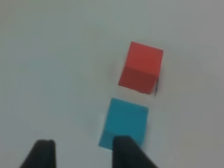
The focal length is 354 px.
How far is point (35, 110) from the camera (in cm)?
40.1
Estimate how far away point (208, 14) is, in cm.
52.8
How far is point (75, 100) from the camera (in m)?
0.413
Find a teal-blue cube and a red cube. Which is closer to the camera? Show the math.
Teal-blue cube: at (123, 123), depth ≈ 36.2 cm
Red cube: at (141, 67), depth ≈ 40.9 cm
Comparison: 36.2 < 40.9
Closer: teal-blue cube
